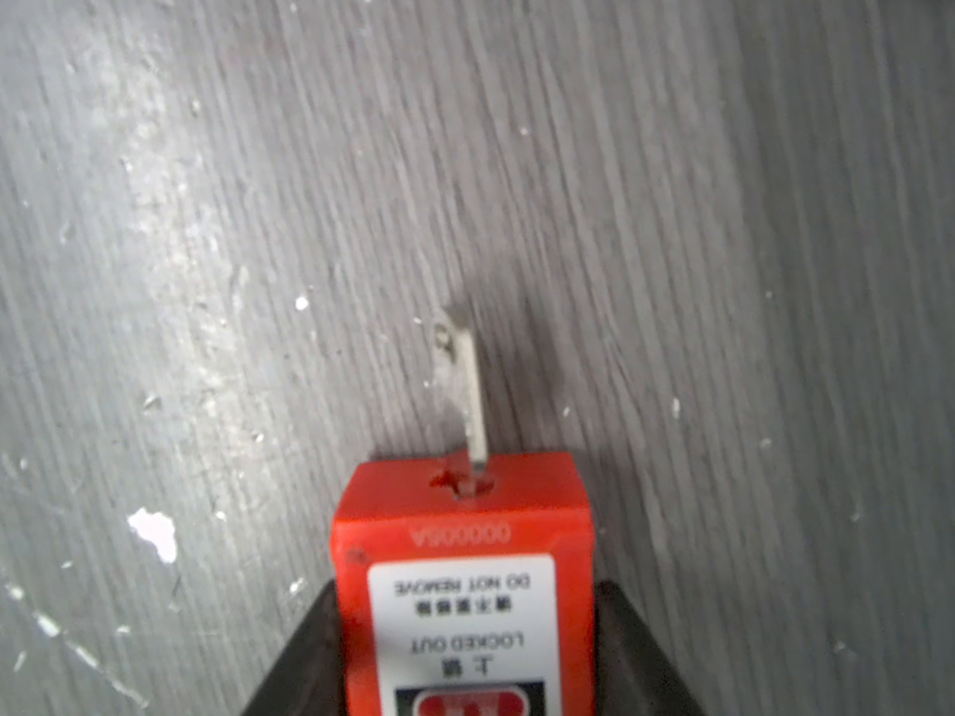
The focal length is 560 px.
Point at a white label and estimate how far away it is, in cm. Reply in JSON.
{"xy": [461, 613], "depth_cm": 8.2}
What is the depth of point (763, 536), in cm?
10.2
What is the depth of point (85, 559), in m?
0.105
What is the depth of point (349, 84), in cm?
9.4
